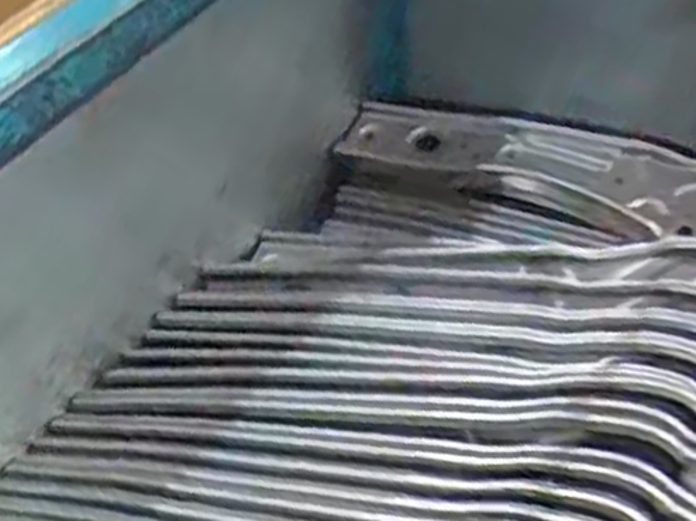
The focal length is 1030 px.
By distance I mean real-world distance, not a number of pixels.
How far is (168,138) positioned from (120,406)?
416 millimetres

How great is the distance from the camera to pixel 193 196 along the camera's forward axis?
1110 millimetres

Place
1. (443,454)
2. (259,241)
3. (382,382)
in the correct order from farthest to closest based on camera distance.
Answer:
1. (259,241)
2. (382,382)
3. (443,454)

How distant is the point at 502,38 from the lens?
106.2 cm

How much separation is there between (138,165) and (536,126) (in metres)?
0.400

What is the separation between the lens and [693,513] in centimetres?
56.5

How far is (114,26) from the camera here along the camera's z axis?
24.61 inches

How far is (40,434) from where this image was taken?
729 millimetres

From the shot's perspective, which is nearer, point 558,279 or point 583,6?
point 558,279

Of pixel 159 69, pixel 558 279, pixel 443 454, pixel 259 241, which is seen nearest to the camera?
pixel 443 454

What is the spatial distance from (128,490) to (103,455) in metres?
0.051

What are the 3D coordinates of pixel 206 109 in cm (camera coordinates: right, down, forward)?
(-15.0, -16.1, 109.6)

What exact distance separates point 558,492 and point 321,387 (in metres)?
0.187

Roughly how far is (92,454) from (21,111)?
0.794 feet

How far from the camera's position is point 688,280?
0.737 meters

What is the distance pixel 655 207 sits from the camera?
2.939 feet

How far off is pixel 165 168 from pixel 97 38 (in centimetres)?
46.7

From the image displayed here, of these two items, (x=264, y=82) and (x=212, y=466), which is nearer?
(x=212, y=466)

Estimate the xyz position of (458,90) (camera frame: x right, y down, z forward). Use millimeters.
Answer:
(119, -183, 1122)

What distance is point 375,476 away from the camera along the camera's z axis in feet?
1.982

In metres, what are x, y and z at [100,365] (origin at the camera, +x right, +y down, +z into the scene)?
(-0.182, 0.077, 0.753)

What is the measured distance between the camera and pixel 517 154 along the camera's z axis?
0.979 meters

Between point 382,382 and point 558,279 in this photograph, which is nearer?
point 382,382
